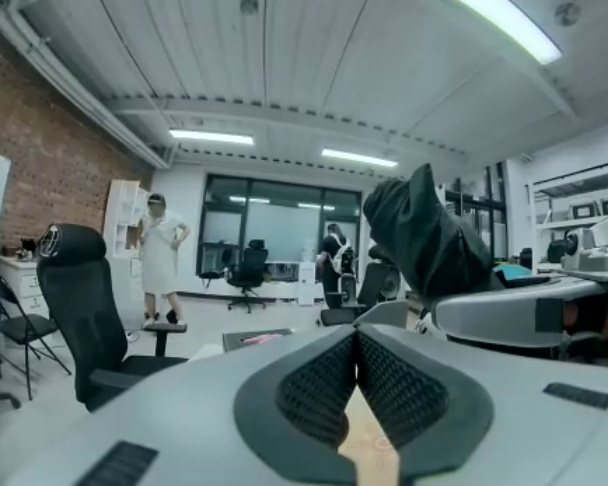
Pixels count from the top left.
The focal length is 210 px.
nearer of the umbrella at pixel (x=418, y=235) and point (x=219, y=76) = The umbrella at pixel (x=418, y=235).
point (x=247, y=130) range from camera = 3.18m.
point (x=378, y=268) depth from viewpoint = 2.24m.
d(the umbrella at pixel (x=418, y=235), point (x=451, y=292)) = 0.05m.
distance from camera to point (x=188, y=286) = 4.19m.
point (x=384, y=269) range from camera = 2.15m.
